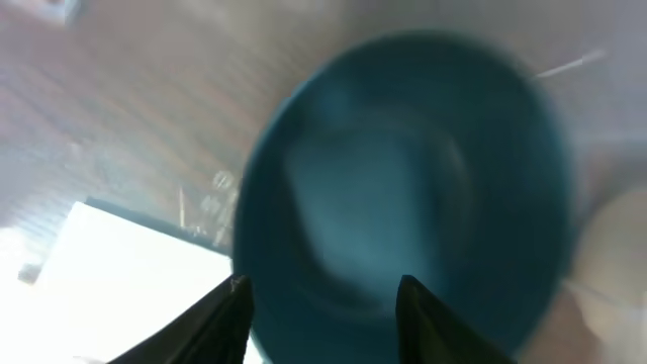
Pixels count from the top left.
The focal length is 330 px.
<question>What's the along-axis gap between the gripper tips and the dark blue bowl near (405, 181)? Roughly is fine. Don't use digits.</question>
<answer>eleven centimetres</answer>
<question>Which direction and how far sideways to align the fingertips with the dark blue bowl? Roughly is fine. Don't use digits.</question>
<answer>right five centimetres</answer>
